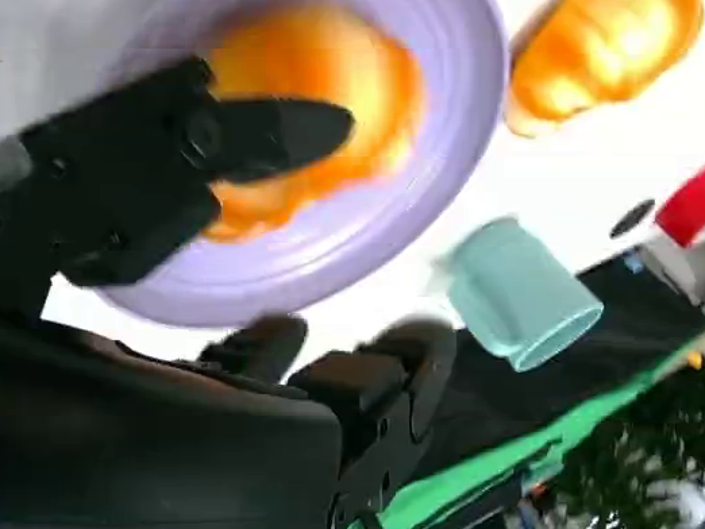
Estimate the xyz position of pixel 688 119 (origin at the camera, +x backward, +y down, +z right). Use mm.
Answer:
(-445, -122, 281)

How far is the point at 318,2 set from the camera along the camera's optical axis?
177mm

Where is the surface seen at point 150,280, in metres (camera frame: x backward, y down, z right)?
(-0.240, 0.007, -0.091)

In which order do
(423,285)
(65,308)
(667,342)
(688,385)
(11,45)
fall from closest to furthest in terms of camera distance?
(11,45) < (65,308) < (423,285) < (667,342) < (688,385)

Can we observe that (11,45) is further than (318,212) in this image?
No

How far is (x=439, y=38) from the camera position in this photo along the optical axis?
0.721ft

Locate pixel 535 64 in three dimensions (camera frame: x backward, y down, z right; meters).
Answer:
(-0.257, -0.096, 0.087)

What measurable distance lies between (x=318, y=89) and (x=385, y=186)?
0.120 metres

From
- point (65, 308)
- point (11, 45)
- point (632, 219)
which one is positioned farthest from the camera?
point (632, 219)

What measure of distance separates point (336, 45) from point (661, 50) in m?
0.169

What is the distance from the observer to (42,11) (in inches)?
5.91

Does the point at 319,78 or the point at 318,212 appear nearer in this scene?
the point at 319,78

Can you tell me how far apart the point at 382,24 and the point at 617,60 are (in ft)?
0.386

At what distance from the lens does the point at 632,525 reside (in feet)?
11.703

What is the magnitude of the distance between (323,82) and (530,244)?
261 mm

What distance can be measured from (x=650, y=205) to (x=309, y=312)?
412mm

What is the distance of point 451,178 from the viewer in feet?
0.925

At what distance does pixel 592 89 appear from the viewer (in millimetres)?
255

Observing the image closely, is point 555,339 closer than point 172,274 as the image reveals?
No

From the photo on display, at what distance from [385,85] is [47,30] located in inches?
4.00

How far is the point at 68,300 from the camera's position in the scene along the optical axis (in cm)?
23.8

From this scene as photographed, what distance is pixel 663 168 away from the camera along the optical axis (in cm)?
50.3

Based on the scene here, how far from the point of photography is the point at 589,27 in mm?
241
